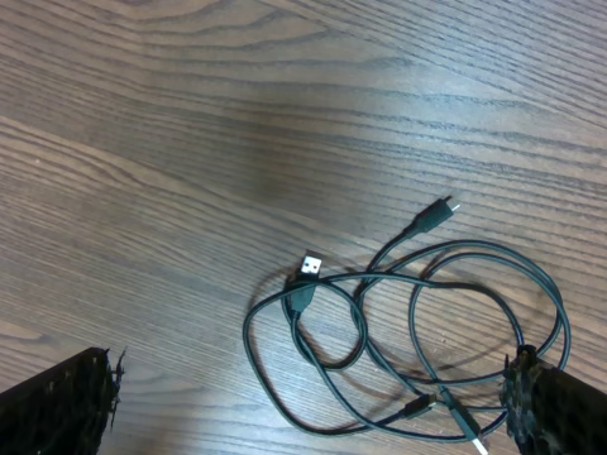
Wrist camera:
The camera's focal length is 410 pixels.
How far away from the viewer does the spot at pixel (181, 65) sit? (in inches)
About 10.4 in
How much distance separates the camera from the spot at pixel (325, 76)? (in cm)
About 25.9 cm
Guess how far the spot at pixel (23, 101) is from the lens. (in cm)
About 28.0 cm
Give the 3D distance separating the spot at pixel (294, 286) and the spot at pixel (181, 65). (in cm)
About 16.6 cm
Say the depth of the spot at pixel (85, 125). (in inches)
About 11.1 in
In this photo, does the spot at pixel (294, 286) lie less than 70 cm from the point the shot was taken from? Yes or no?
Yes
